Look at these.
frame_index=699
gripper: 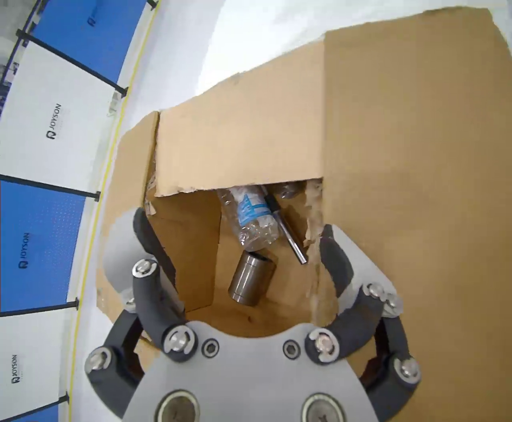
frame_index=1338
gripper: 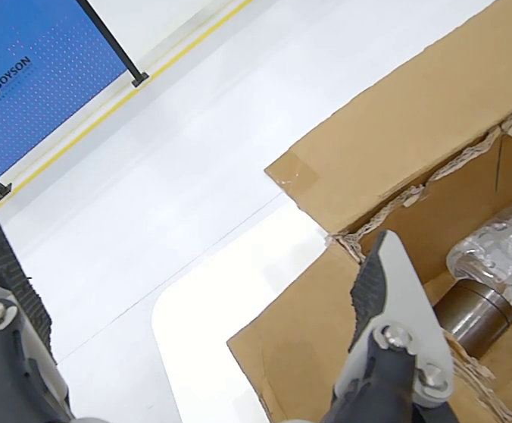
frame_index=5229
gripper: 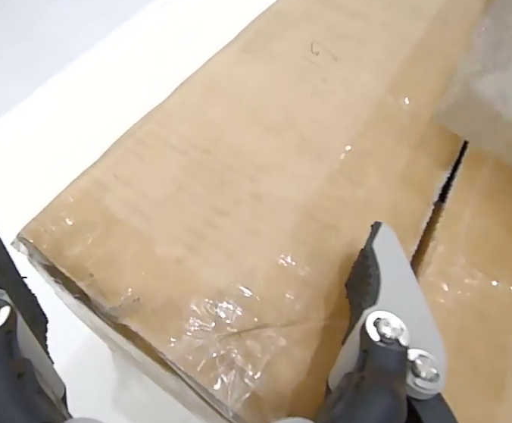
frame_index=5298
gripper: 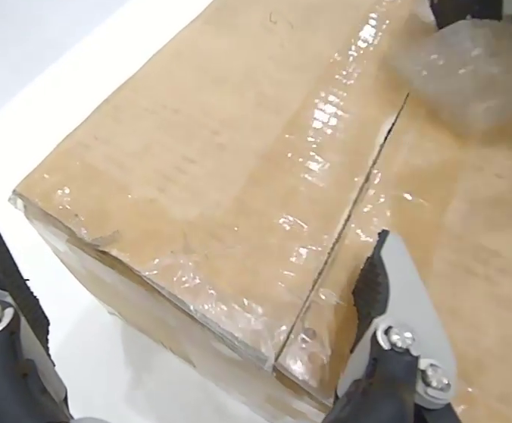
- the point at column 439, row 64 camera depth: 0.2 m
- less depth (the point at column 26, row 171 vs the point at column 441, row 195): the point at column 441, row 195
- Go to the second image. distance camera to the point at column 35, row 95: 2.4 m
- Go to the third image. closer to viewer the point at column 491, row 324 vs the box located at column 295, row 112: the point at column 491, row 324
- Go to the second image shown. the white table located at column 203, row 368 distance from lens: 0.4 m
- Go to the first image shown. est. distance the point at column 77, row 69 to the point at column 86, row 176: 1.2 m
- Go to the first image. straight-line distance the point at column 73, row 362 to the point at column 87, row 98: 3.2 m
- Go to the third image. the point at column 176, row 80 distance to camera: 0.4 m
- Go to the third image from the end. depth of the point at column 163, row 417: 1.1 m
